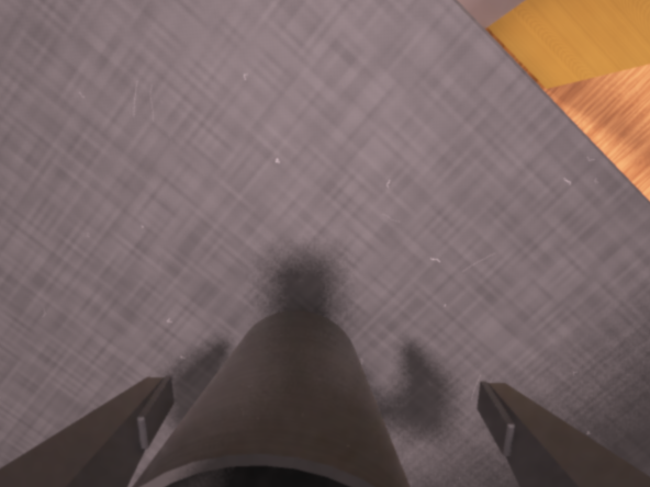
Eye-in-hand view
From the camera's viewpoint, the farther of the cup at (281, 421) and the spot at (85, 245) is the spot at (85, 245).
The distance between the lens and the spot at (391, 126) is 16.5 cm.
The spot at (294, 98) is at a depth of 16.2 cm.
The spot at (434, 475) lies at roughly 21.1 cm from the camera.
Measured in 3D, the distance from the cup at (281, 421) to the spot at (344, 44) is 14.0 cm.
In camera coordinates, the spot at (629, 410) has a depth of 20.0 cm.
